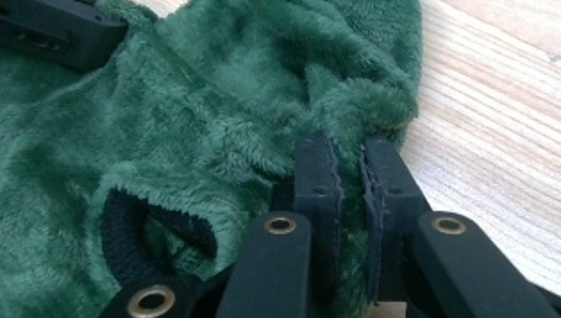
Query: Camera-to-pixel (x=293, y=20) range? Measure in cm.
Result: 10.5
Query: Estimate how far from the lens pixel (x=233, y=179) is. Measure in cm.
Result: 9.4
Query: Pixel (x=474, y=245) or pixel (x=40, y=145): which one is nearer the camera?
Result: pixel (x=474, y=245)
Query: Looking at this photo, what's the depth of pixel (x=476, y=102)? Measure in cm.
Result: 12.1
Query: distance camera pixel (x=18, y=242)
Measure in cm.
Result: 9.4
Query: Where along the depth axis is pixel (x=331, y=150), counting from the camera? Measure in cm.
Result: 9.0
